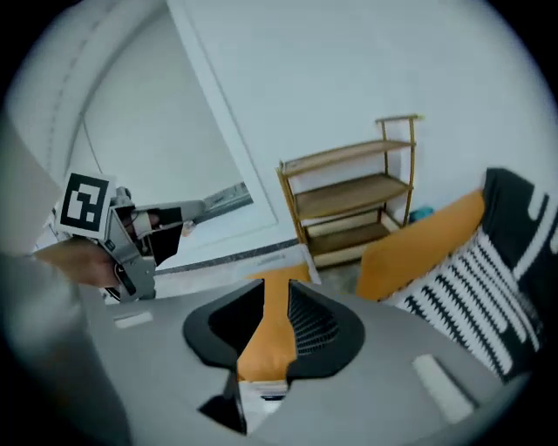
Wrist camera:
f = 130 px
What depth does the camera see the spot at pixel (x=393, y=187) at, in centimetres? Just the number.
58.8
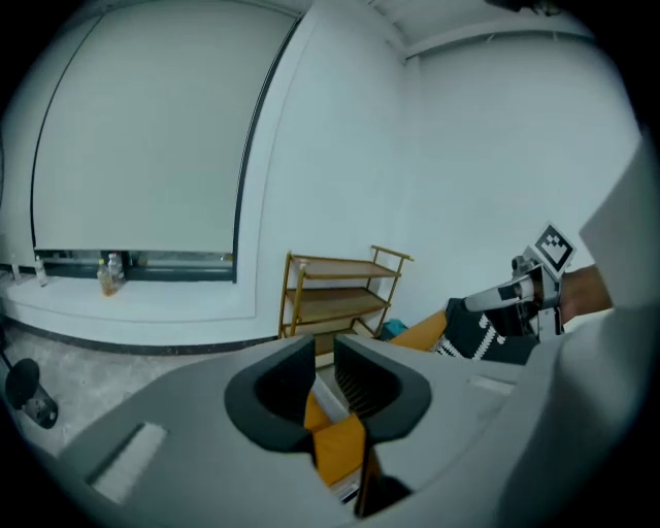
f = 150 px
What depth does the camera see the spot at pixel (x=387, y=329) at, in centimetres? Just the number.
103.3
